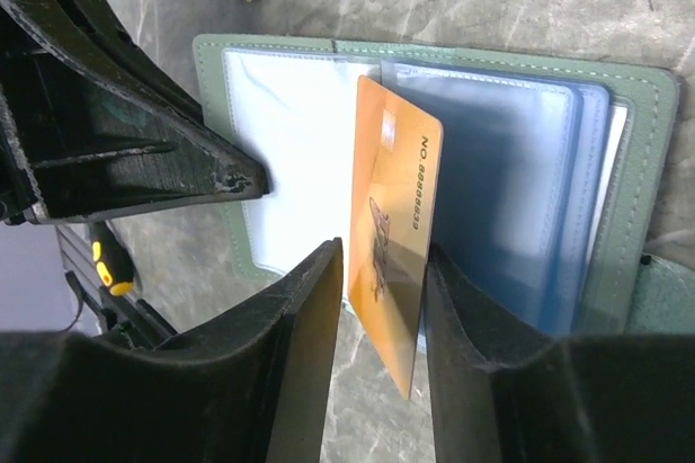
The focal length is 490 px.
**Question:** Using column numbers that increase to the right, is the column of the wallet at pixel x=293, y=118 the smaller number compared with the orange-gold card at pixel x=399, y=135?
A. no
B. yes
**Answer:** B.

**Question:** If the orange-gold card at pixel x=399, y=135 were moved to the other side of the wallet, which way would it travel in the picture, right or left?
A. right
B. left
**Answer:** B.

